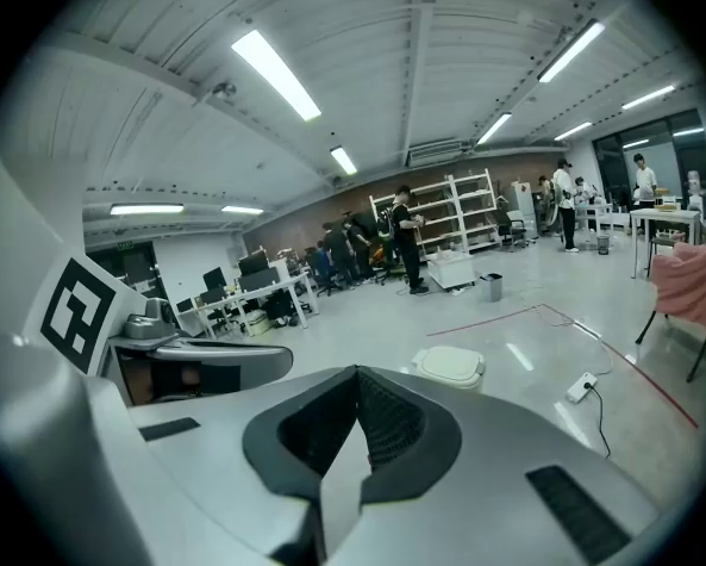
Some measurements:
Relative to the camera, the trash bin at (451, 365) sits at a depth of 645 mm.
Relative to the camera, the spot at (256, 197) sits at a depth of 3830 mm.
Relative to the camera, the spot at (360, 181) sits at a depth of 4390 mm.
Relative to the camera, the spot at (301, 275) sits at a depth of 2729 mm.
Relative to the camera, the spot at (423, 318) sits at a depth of 1848 mm.
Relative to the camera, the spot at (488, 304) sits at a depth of 1618 mm.
